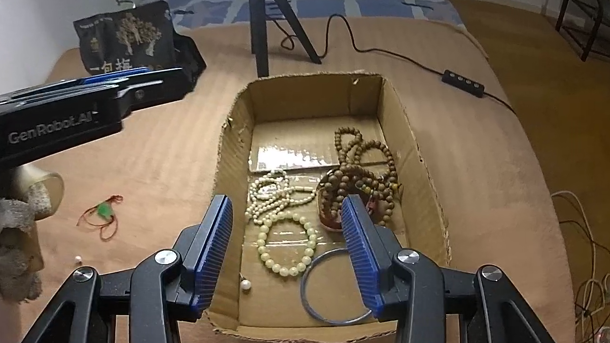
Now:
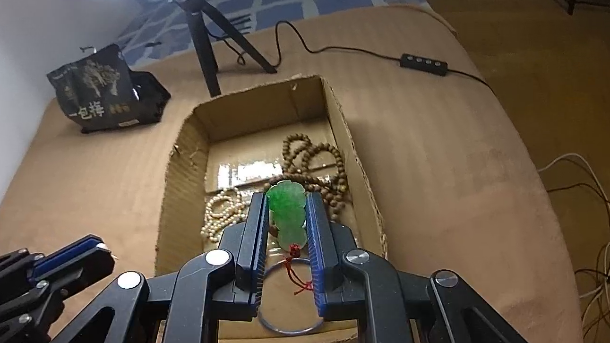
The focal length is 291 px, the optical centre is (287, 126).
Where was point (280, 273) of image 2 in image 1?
[329, 263]
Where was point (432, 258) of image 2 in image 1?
[467, 261]
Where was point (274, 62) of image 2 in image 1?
[321, 52]
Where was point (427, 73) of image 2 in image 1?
[466, 92]
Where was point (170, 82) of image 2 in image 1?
[206, 53]
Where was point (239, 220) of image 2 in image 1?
[287, 205]
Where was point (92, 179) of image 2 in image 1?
[109, 140]
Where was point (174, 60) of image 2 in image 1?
[209, 31]
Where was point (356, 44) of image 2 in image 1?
[401, 51]
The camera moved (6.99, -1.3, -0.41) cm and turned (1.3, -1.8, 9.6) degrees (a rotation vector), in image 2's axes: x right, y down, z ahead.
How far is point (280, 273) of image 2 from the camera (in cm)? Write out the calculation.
Match in image 1: (329, 263)
Lens distortion: too large to triangulate
Depth by eye ≈ 23.1 cm
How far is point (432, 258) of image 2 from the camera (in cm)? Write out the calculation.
Match in image 1: (467, 261)
Lens distortion: too large to triangulate
Depth by eye ≈ 21.0 cm
